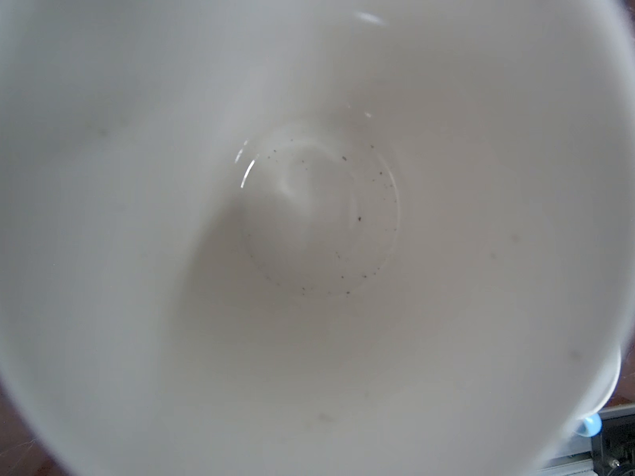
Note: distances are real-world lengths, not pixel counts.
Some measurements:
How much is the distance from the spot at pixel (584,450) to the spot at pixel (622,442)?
Roughly 4.3 cm
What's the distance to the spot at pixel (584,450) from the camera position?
Roughly 30.1 cm
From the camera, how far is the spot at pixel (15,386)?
Roughly 6.6 cm
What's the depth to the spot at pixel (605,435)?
Roughly 29.7 cm
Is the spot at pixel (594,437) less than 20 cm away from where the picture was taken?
Nope
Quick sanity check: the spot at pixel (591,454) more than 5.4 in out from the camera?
Yep
